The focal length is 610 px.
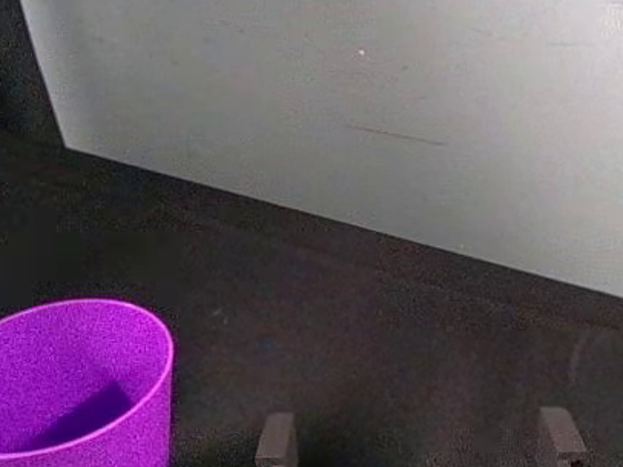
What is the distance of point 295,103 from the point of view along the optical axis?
74.5 cm

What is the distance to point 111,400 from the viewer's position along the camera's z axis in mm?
237

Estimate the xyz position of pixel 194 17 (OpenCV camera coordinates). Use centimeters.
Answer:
(-14.4, -26.8, 75.7)

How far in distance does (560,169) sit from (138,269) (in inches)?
18.12

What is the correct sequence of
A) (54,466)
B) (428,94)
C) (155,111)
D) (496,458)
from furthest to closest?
(155,111) → (428,94) → (496,458) → (54,466)

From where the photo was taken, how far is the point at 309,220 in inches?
16.47

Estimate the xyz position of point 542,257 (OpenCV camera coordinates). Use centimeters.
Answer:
(27.1, 2.8, 68.8)

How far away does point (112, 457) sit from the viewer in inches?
6.97

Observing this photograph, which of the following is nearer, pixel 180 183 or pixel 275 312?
pixel 275 312

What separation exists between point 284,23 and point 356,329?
480 millimetres

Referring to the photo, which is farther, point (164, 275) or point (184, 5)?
point (184, 5)

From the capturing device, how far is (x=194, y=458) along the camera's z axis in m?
0.264

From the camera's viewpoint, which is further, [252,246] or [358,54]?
[358,54]

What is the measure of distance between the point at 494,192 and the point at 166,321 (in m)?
0.457

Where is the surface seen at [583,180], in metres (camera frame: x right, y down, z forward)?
(0.293, -0.057, 0.623)

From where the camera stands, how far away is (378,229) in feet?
2.540

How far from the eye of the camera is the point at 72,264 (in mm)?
377

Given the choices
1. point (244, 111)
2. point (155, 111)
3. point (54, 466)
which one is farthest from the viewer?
point (155, 111)

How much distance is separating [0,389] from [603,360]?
0.272m

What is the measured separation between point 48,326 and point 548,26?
0.533m

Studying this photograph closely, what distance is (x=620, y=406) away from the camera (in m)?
0.281

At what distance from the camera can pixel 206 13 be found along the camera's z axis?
745mm

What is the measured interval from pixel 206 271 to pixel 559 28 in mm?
425
